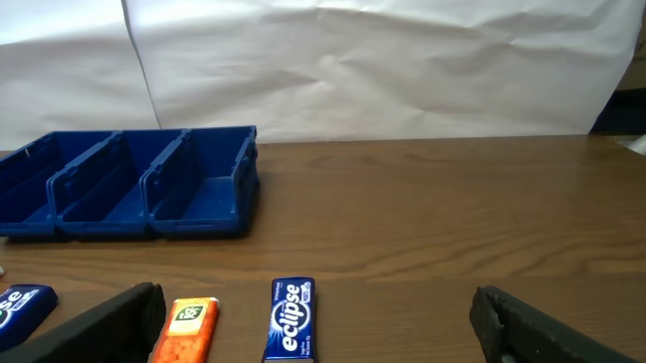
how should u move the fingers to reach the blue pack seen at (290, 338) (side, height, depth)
25 mm to the left / 144 mm down / 89 mm forward
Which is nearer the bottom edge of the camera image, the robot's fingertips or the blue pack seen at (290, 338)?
the blue pack seen at (290, 338)
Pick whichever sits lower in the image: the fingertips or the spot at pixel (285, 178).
the fingertips
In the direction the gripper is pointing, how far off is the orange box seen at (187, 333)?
97 mm
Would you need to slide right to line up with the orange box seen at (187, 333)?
no
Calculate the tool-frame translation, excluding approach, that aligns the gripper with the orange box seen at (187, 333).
108 mm to the left / 152 mm down
